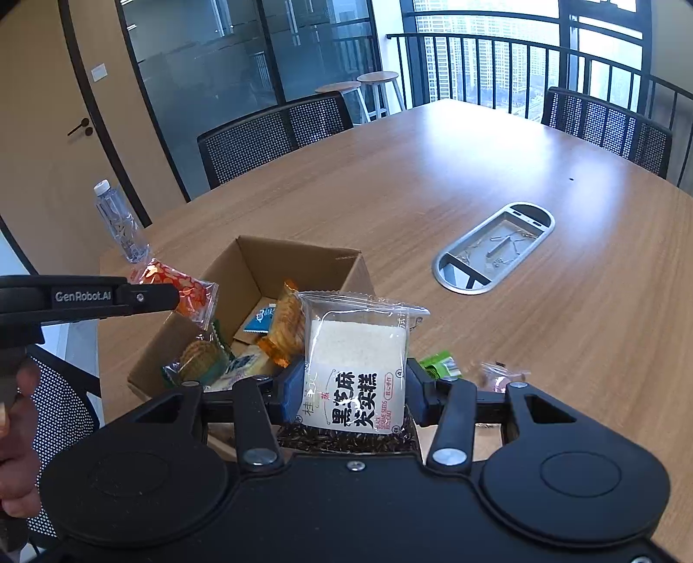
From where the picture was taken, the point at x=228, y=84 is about 162 centimetres away.
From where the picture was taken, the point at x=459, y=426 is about 7 centimetres away.
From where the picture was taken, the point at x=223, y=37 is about 141 centimetres away.
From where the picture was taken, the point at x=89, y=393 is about 59 centimetres away.
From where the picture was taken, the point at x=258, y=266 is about 37 centimetres away.
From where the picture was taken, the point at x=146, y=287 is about 14 centimetres away.
